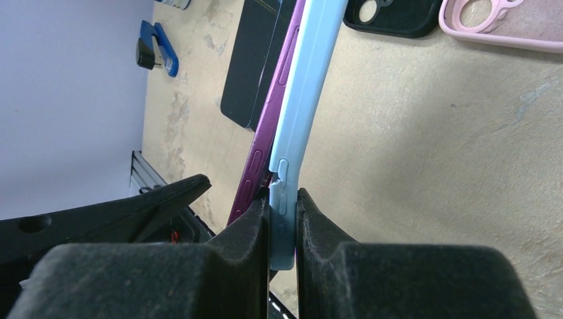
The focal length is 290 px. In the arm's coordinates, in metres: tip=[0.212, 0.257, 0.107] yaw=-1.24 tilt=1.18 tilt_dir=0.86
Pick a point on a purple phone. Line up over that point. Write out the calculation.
Purple phone: pixel (257, 175)
Spot straight below the gripper: (384, 187)
Offset right in the picture ≈ 0.018 m, after correcting for the viewing angle (in raw pixels, the point is left of the landing spot)
Offset up in the picture ≈ 0.010 m
Picture right, in the arm's axes = (cos(yaw), sin(yaw)) = (cos(-1.24), sin(-1.24)) = (0.325, -0.946)
Picture up, in the arm's axes = (-sin(yaw), cos(yaw)) = (0.946, 0.325)
Move = offset right × picture right + offset up × picture up = 0.018 × (0.325, -0.946) + 0.010 × (0.946, 0.325) = (0.015, -0.014) m
Target = tip + move = (0.212, 0.257) + (0.015, -0.014) = (0.227, 0.243) m
Length of the move = √(0.015² + (-0.014)²) = 0.021 m
Already lined up (within 0.02 m)? 0.021 ≥ 0.02, so no
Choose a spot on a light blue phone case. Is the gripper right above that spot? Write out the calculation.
Light blue phone case: pixel (323, 13)
Spot straight below the gripper: (384, 187)
Offset right in the picture ≈ 0.058 m, after correcting for the viewing angle (in raw pixels, the point is left of the landing spot)
Offset up in the picture ≈ 0.058 m
Picture right, in the arm's axes = (cos(yaw), sin(yaw)) = (cos(-1.24), sin(-1.24)) = (0.325, -0.946)
Picture up, in the arm's axes = (-sin(yaw), cos(yaw)) = (0.946, 0.325)
Move = offset right × picture right + offset up × picture up = 0.058 × (0.325, -0.946) + 0.058 × (0.946, 0.325) = (0.074, -0.036) m
Target = tip + move = (0.212, 0.257) + (0.074, -0.036) = (0.286, 0.221) m
Length of the move = √(0.074² + (-0.036)²) = 0.082 m
Lined up (within 0.02 m)? 0.082 ≥ 0.02, so no
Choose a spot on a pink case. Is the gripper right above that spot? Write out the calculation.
Pink case: pixel (522, 24)
Spot straight below the gripper: (384, 187)
Offset right in the picture ≈ 0.083 m
Offset up in the picture ≈ 0.087 m
Picture right, in the arm's axes = (cos(yaw), sin(yaw)) = (cos(-1.24), sin(-1.24)) = (0.325, -0.946)
Picture up, in the arm's axes = (-sin(yaw), cos(yaw)) = (0.946, 0.325)
Move = offset right × picture right + offset up × picture up = 0.083 × (0.325, -0.946) + 0.087 × (0.946, 0.325) = (0.109, -0.050) m
Target = tip + move = (0.212, 0.257) + (0.109, -0.050) = (0.321, 0.207) m
Length of the move = √(0.109² + (-0.050)²) = 0.120 m
Lined up (within 0.02 m)? 0.120 ≥ 0.02, so no
